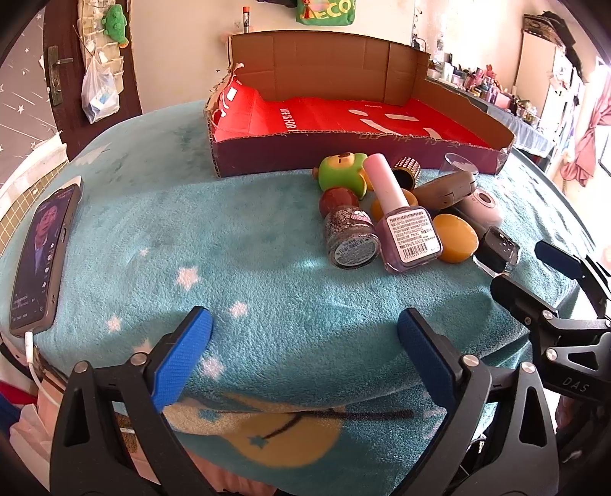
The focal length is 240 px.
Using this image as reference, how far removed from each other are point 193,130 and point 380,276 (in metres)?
0.312

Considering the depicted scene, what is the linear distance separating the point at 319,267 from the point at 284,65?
36.9cm

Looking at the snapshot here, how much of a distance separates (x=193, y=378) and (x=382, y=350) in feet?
0.299

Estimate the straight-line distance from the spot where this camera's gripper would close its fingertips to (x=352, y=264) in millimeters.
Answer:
37

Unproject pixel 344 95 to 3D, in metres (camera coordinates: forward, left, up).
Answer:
(0.376, -0.077, 0.278)

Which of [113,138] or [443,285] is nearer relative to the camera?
[443,285]

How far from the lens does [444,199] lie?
0.490 ft

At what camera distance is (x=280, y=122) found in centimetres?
28.4

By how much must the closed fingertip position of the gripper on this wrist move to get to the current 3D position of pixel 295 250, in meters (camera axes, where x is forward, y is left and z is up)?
(0.012, 0.004, 0.031)

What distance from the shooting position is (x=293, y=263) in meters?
0.136

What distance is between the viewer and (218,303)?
0.116 m

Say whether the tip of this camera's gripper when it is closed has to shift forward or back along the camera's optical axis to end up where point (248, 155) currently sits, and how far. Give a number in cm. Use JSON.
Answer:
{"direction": "forward", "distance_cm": 4.7}

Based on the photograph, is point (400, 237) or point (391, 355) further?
point (400, 237)

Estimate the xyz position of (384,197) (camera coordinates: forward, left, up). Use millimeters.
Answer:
(140, -51, 29)

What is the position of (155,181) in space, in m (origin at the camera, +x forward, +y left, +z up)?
(0.194, 0.145, 0.061)

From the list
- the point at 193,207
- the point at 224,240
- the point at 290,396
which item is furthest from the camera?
the point at 193,207

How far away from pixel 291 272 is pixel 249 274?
0.93 inches

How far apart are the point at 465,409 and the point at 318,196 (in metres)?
0.163

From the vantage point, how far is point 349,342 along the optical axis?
105mm

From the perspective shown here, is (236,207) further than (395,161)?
No

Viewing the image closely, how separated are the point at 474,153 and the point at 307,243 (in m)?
0.221

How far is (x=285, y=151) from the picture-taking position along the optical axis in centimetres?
18.2

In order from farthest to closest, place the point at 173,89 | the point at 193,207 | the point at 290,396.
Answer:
the point at 173,89 > the point at 193,207 > the point at 290,396

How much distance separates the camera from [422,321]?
0.300 feet

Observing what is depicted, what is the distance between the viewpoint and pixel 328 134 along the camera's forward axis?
169 mm

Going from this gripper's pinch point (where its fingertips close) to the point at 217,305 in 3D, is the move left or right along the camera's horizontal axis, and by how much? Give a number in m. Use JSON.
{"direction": "left", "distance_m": 0.045}

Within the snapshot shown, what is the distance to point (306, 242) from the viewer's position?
147mm
